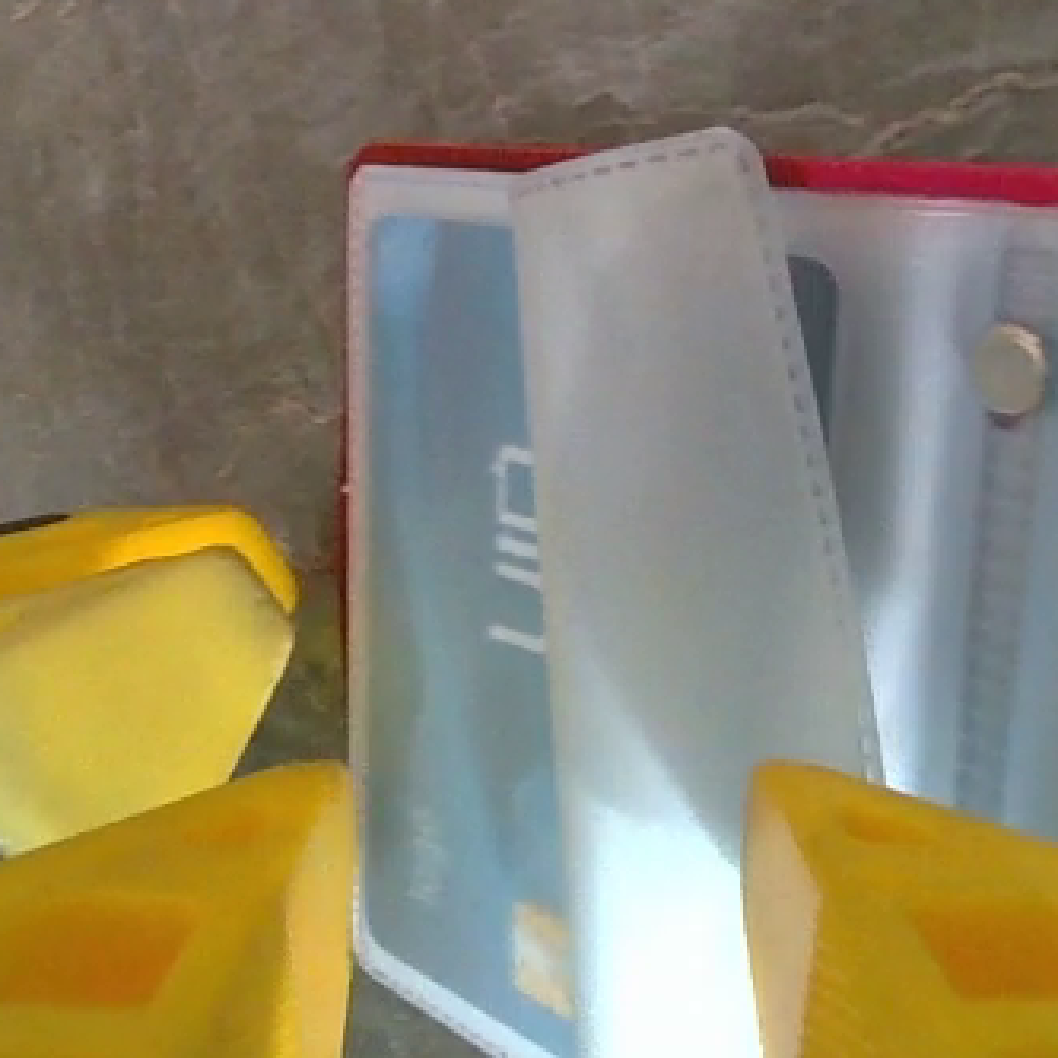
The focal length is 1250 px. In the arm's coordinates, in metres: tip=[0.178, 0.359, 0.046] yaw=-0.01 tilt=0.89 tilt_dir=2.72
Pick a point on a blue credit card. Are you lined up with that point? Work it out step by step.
Blue credit card: pixel (462, 859)
Where the gripper would land if it went straight down: (667, 772)
Gap right in the picture ≈ -0.034 m
Gap up in the picture ≈ -0.023 m
Picture right, in the arm's axes = (cos(yaw), sin(yaw)) = (cos(-0.01), sin(-0.01)) = (1.000, -0.010)
Picture up, in the arm's axes = (-sin(yaw), cos(yaw)) = (0.010, 1.000)
Move = gap right × picture right + gap up × picture up = -0.034 × (1.000, -0.010) + (-0.023) × (0.010, 1.000) = (-0.034, -0.023) m
Target = tip + move = (0.178, 0.359) + (-0.034, -0.023) = (0.144, 0.336) m
Length of the move = √((-0.034)² + (-0.023)²) = 0.041 m
Lined up (within 0.02 m)? 0.041 ≥ 0.02, so no
